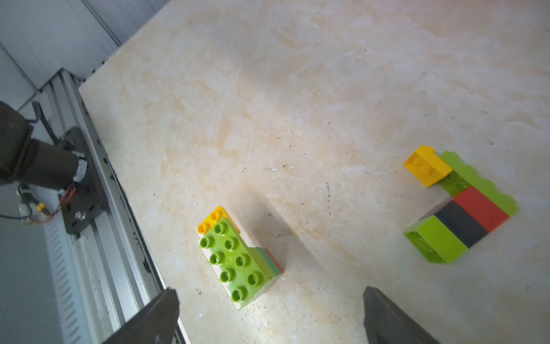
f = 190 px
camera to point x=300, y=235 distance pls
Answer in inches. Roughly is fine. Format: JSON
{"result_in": 8}
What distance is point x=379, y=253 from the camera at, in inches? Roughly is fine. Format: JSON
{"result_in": 7}
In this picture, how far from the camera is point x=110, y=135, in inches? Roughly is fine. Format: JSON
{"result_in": 14}
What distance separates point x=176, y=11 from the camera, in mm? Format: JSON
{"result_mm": 404}
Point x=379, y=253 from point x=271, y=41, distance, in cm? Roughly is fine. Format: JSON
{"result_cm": 32}
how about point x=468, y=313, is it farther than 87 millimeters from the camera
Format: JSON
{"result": true}
